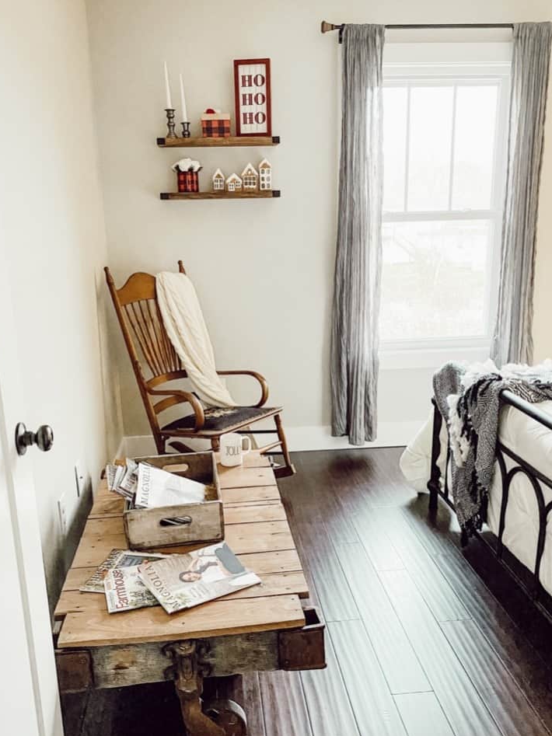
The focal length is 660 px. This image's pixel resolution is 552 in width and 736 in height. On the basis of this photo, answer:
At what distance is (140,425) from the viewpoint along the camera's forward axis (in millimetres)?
3841

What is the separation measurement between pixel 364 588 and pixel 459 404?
0.80 m

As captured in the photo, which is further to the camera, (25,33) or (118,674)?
(25,33)

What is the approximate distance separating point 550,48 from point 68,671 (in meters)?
3.62

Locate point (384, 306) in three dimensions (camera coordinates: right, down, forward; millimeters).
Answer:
(642, -363, 3929)

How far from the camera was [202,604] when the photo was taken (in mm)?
1692

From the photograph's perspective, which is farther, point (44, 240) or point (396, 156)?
point (396, 156)

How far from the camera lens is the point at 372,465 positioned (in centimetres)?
371

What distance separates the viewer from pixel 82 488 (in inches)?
101

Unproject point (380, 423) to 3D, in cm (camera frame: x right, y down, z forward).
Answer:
(63, 33, 400)

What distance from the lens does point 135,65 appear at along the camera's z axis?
3.40 meters

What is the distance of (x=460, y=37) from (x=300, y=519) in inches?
103

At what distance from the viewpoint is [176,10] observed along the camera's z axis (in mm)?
3365

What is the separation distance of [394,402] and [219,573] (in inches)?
93.1

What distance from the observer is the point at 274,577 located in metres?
1.81

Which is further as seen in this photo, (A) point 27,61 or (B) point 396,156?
(B) point 396,156

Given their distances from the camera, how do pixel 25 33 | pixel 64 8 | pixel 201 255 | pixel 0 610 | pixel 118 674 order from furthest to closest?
pixel 201 255 > pixel 64 8 > pixel 25 33 > pixel 118 674 > pixel 0 610

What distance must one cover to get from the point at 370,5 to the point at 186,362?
81.7 inches

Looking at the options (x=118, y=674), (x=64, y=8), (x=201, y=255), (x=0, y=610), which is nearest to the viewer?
(x=0, y=610)

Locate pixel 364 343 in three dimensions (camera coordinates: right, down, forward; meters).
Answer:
(0.50, -0.14, 3.74)

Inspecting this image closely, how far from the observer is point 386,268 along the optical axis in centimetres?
388

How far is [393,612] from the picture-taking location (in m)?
2.38

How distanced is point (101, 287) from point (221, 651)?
2.20 metres
